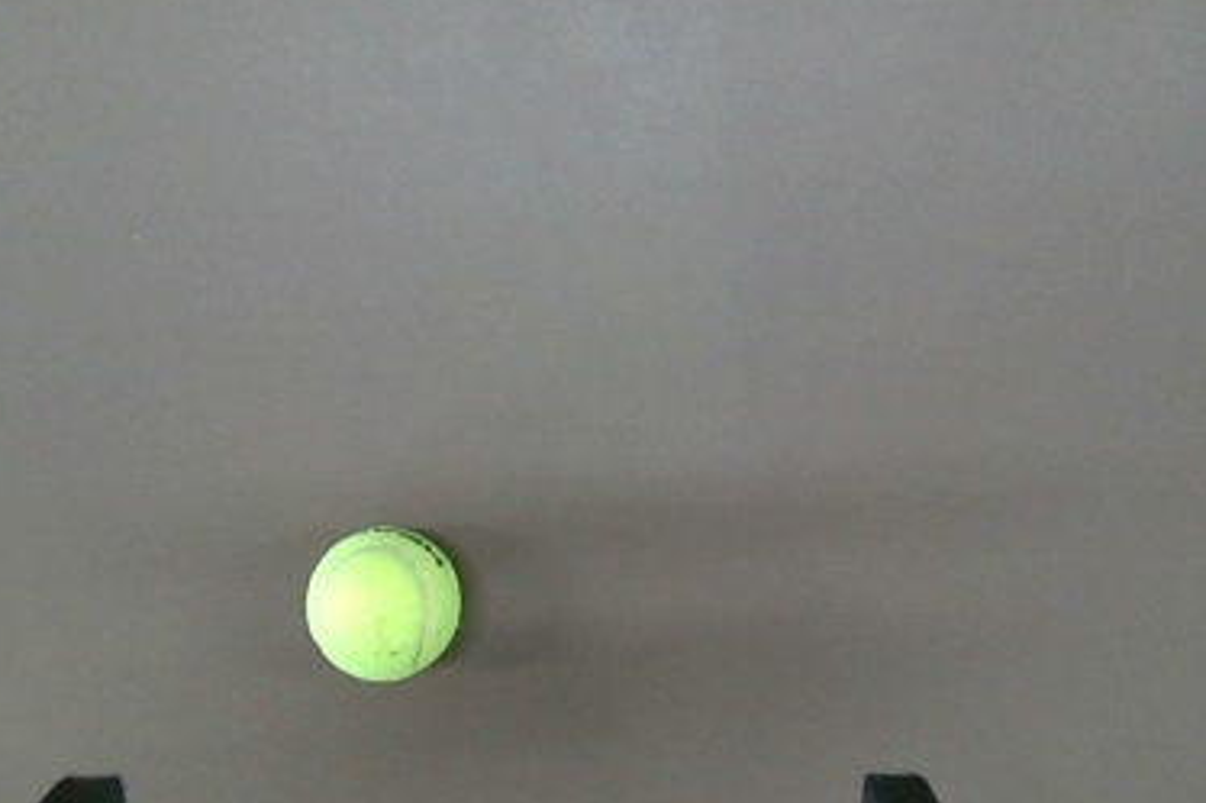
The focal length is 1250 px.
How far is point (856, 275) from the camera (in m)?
0.553
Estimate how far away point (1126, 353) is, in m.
0.552
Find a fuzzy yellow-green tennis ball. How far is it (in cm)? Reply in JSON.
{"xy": [385, 588], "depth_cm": 51.6}
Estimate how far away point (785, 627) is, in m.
0.565
